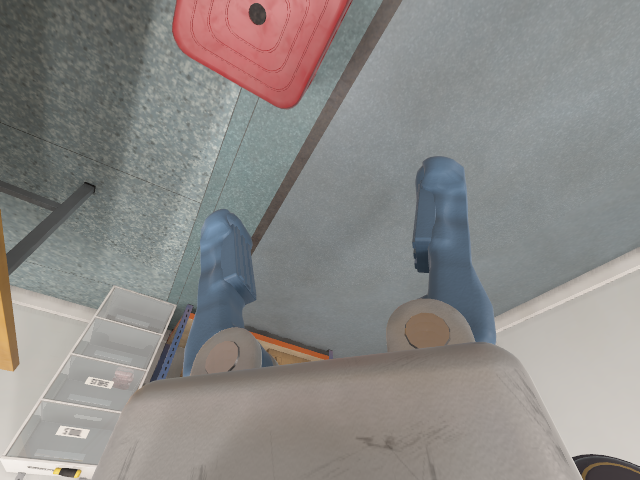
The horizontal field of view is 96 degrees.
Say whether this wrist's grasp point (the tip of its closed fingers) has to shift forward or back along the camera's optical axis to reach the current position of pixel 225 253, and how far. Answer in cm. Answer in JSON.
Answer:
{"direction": "back", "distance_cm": 1.7}

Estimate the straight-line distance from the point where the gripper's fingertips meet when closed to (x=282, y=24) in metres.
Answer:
0.556

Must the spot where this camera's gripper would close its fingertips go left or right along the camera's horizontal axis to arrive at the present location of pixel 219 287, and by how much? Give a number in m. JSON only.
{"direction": "left", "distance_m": 0.035}

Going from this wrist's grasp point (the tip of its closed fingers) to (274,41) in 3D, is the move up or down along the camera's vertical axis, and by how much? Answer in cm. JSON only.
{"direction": "up", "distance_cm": 35.9}

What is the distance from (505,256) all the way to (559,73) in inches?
36.51

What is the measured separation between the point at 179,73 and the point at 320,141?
1.767ft

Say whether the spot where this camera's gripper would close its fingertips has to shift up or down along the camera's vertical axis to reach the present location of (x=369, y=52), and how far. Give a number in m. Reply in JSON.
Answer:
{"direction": "up", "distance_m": 0.595}

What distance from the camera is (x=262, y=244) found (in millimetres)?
1544

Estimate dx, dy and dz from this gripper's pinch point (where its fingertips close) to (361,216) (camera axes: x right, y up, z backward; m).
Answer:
(0.201, 0.100, -1.283)

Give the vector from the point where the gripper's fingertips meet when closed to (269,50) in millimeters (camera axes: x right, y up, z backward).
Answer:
(-99, 348, -428)

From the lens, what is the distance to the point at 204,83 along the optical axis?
3.289 feet

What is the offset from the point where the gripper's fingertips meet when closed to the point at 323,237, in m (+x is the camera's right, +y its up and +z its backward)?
(0.016, -0.002, -1.382)

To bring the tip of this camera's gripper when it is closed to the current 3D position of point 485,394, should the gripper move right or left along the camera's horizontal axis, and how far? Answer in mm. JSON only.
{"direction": "right", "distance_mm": 20}

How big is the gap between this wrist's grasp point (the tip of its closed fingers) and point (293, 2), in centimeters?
55.4

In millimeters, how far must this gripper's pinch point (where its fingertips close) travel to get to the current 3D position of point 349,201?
1240

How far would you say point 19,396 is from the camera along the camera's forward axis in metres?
1.560

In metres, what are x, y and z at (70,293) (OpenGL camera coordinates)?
(-1.623, -0.348, -1.869)

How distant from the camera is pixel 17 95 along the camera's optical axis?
1.035m

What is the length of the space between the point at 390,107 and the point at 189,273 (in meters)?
1.411

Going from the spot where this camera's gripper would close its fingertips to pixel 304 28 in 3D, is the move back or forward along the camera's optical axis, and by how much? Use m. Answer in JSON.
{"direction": "forward", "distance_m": 0.405}
